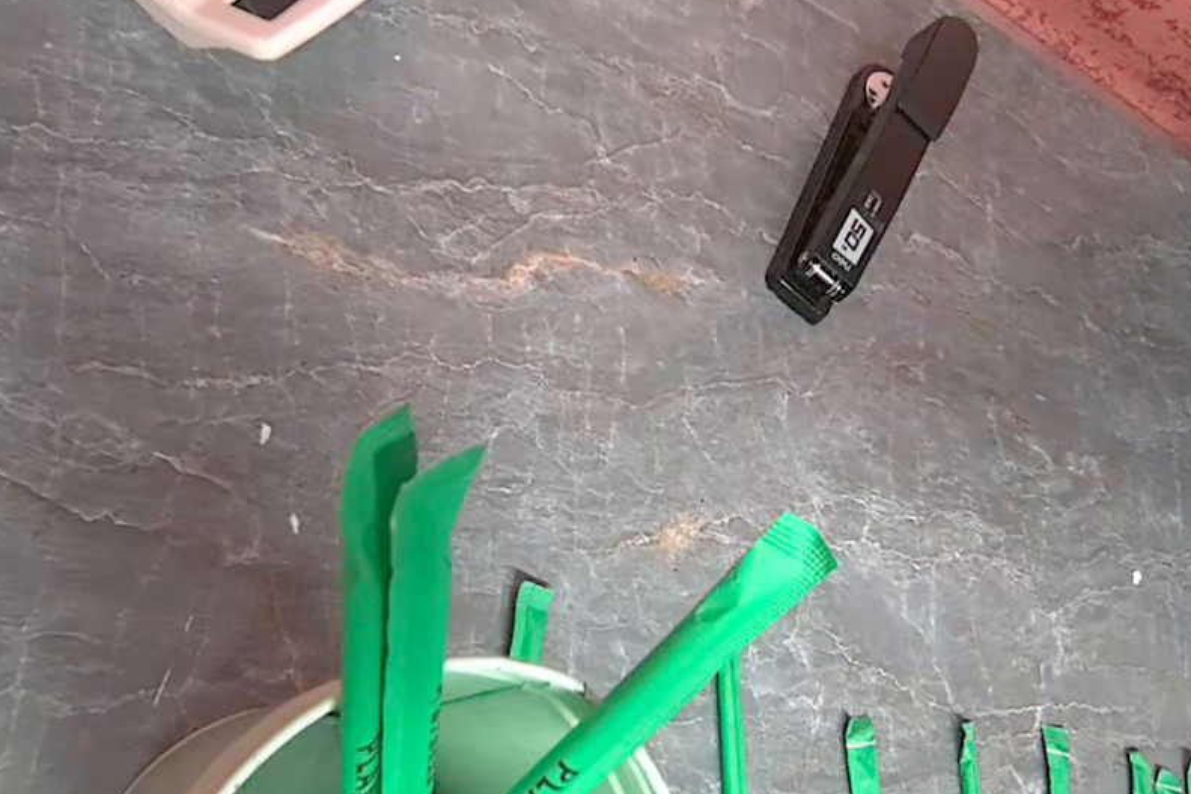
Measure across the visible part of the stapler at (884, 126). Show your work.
Actual size ~ 15.0 cm
Opposite edges: (786, 305), (946, 16)
Size in pixels = sqrt((946 - 786)**2 + (305 - 16)**2) = 330 px
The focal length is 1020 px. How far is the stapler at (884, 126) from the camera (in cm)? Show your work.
Depth = focal length * actual size / size in pixels = 1020 * 15.0 / 330 = 46.4 cm
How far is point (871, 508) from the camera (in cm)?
44.5
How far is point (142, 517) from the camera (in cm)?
30.5
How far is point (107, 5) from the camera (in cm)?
34.5
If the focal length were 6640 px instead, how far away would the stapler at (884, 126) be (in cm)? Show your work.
Depth = focal length * actual size / size in pixels = 6640 * 15.0 / 330 = 301.8 cm
